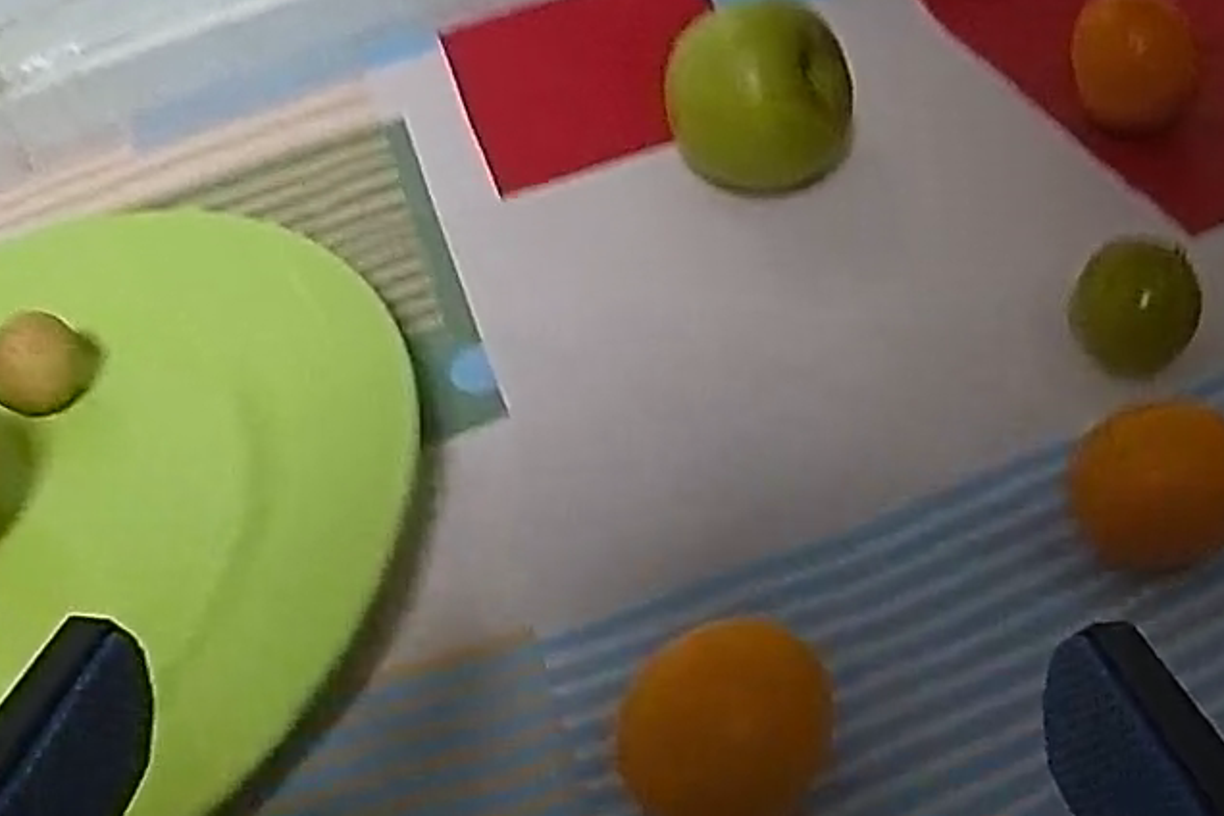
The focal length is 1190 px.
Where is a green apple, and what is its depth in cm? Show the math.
Location: (755, 77)
Edges: (664, 95), (851, 95)
Size in pixels = 851 − 664 = 187 px
Actual size ≈ 4.8 cm
Distance = focal length × actual size / size in pixels = 1190 × 4.8 / 187 = 30.5 cm
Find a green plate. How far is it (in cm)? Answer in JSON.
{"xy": [220, 495], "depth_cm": 24.8}
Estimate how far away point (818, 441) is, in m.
0.241
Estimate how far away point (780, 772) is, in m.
0.165
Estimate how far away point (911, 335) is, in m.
0.260
